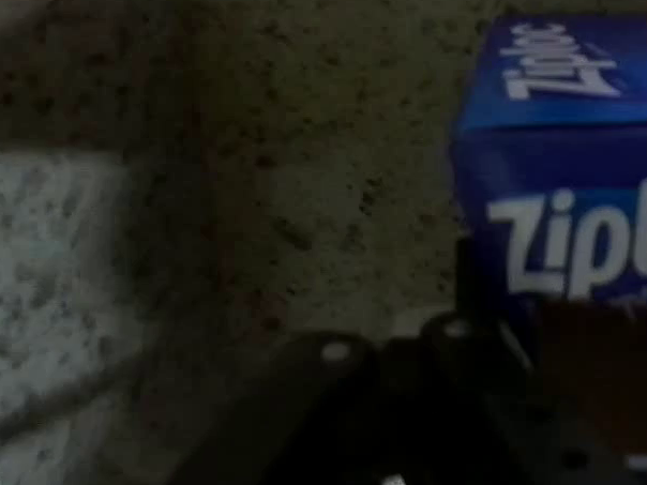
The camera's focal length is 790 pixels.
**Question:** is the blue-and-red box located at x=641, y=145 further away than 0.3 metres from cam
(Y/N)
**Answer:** N.

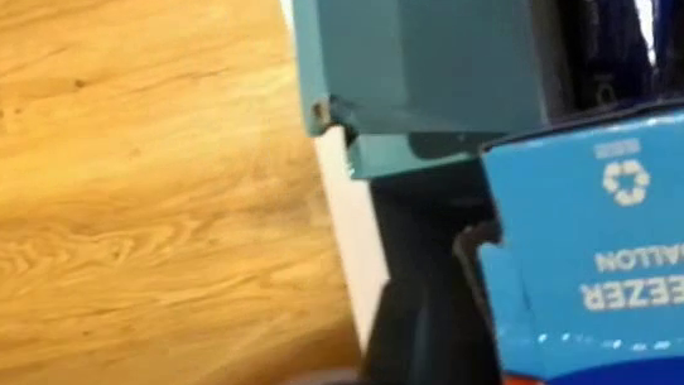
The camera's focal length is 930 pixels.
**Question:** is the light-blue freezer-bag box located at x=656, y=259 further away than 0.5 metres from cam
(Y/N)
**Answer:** N.

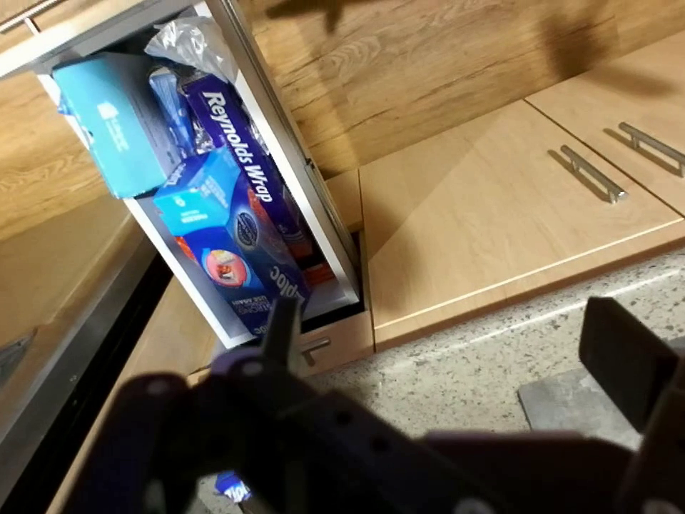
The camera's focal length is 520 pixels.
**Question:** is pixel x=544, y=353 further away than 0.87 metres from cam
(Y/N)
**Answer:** N.

